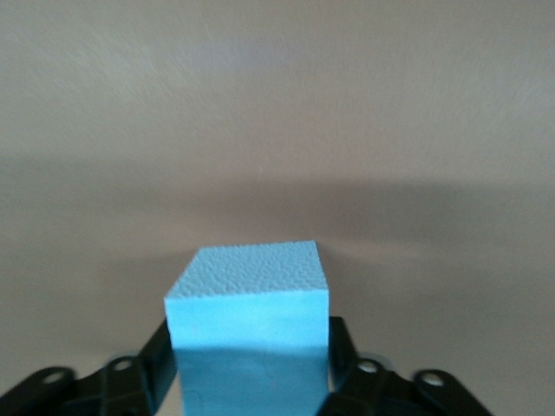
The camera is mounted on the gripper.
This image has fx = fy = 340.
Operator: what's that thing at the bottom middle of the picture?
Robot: it's a light blue block with a bumpy top.
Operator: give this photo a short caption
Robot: blue block between black gripper fingers
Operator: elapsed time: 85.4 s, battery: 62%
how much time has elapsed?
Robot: 85.4 s
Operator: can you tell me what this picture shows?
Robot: a light blue block sits between two black gripper fingers, with a plain, slightly shiny greyish-beige surface behind it.
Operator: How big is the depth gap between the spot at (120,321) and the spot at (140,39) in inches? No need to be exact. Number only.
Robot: 1
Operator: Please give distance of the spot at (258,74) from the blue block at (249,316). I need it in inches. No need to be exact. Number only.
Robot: 4
